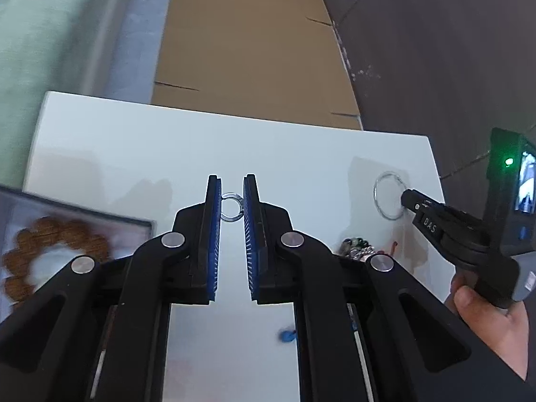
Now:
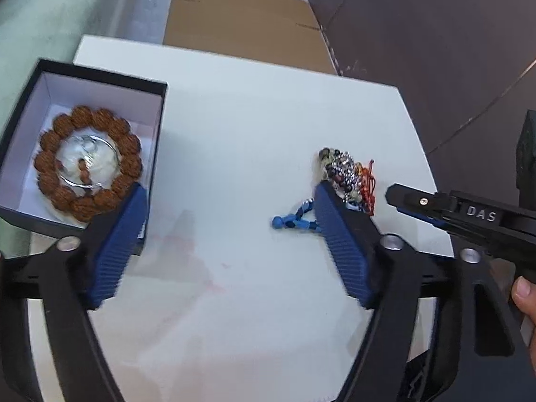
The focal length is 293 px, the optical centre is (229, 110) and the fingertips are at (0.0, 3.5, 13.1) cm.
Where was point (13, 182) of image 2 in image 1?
out of view
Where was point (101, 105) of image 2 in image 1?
[71, 219]
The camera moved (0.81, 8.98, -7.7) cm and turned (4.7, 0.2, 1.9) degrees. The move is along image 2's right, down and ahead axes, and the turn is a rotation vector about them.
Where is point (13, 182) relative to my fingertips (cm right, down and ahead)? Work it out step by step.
In image 1: out of view, so can't triangulate
Depth by eye ≈ 15.9 cm
Right of the camera ≈ -15.1 cm
Down from the camera ≈ 5.0 cm
Offset = (right, down, depth) - fingertips = (-15.1, 5.0, 15.9) - (0.0, 3.5, 13.1) = (-15.1, 1.5, 2.8) cm
Between the fingers? no
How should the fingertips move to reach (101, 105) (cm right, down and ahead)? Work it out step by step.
In image 1: (71, 219)
Lens distortion: too large to triangulate
Depth by eye ≈ 22.6 cm
Right of the camera ≈ -10.6 cm
Down from the camera ≈ -0.4 cm
Offset = (right, down, depth) - fingertips = (-10.6, -0.4, 22.6) - (0.0, 3.5, 13.1) = (-10.6, -3.9, 9.5) cm
Between the fingers? no
